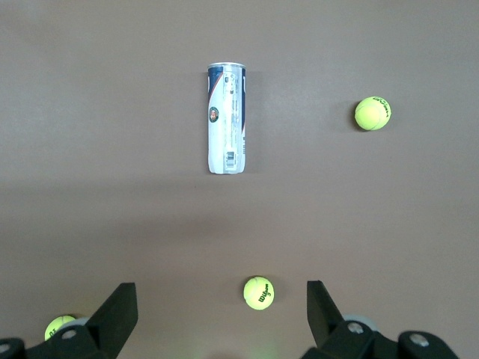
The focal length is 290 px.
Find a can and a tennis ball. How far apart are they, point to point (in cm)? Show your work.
Can: pixel (227, 76), depth ~ 54.8 cm
Tennis ball: pixel (373, 110), depth ~ 55.9 cm
Gap in the image plane ~ 28.9 cm
Depth gap = 55.9 - 54.8 = 1.1 cm
Total distance = sqrt(gap in the image plane**2 + depth gap**2) = sqrt(28.9**2 + 1.1**2) = 28.9 cm
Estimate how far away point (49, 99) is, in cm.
61.2
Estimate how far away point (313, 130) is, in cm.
62.0
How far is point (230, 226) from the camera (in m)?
0.66
